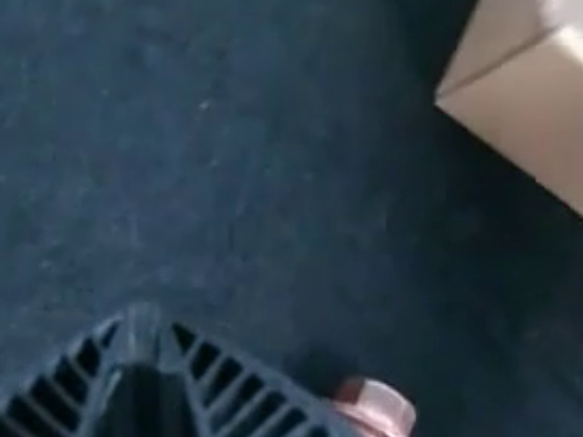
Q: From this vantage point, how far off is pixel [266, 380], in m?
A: ~0.114 m
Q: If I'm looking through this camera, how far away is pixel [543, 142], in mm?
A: ~260 mm
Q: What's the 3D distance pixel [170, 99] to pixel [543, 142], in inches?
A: ~4.0 in
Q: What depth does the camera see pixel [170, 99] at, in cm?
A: ~23.2 cm
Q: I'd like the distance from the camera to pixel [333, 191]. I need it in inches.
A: ~9.6 in
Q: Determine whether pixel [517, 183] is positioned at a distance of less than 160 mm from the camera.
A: No
